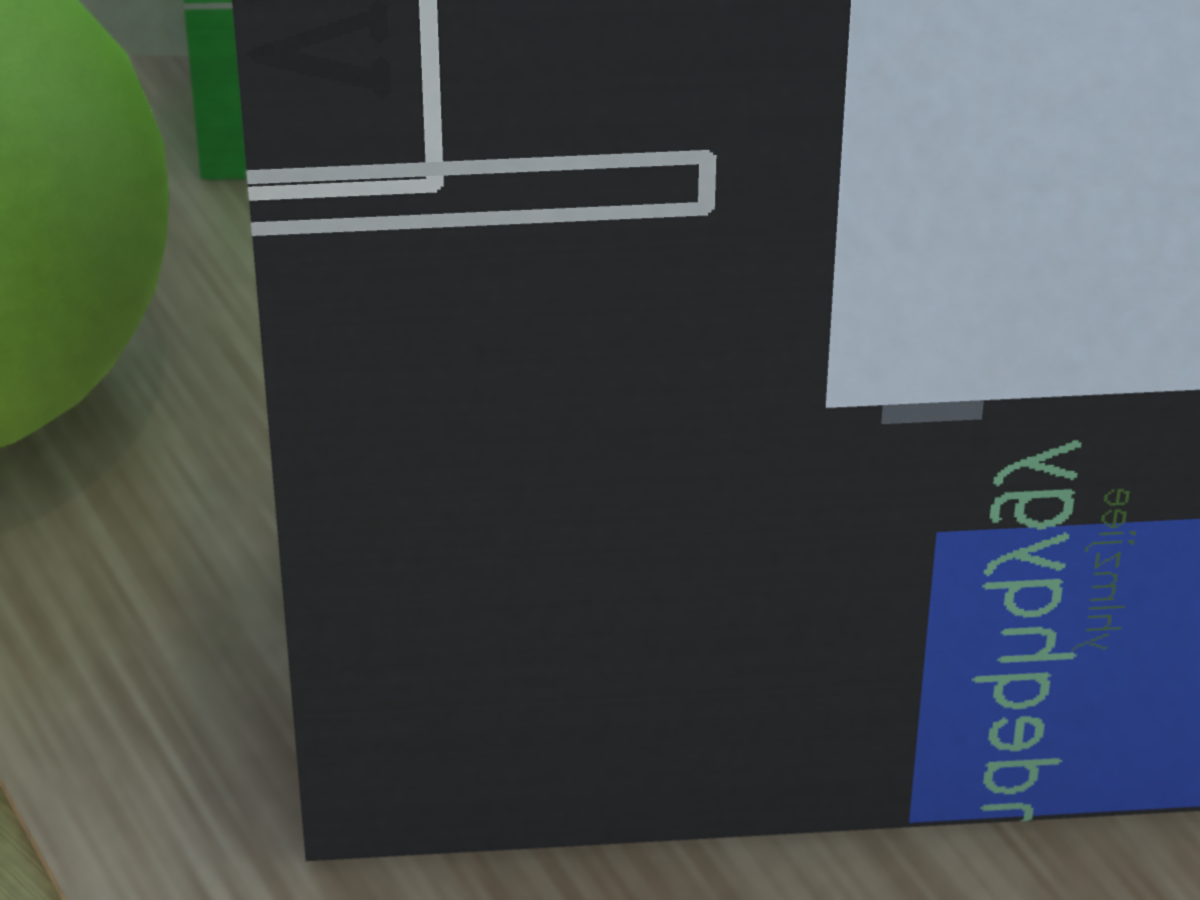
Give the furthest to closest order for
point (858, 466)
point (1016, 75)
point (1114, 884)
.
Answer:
point (1114, 884)
point (858, 466)
point (1016, 75)

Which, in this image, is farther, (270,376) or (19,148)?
(19,148)

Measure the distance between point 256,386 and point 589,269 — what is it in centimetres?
14.5

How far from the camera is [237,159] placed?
54.5 centimetres

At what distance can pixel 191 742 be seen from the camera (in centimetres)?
45.2

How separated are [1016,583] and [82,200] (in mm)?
142

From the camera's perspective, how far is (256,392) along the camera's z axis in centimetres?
50.8

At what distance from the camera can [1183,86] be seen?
363 millimetres

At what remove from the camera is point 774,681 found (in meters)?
0.420

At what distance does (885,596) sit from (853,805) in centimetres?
3.8

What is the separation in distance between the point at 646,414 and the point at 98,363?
11.7 cm

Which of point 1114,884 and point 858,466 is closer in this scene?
point 858,466

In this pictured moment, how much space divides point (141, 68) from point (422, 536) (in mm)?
198

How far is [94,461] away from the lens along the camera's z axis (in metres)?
0.496

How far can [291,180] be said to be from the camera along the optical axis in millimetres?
362

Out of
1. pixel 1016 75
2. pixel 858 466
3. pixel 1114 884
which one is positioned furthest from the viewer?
pixel 1114 884

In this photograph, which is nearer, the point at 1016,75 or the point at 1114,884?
the point at 1016,75

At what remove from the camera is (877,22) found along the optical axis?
35.4 cm

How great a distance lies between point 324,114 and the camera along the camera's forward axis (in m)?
0.356

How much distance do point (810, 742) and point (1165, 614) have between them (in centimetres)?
4.8

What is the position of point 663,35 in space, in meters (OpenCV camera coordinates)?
(0.007, -0.044, 0.353)

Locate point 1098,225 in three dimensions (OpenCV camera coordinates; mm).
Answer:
(56, -25, 375)

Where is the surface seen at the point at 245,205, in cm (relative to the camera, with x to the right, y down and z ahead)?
(-5.8, -4.0, 54.3)
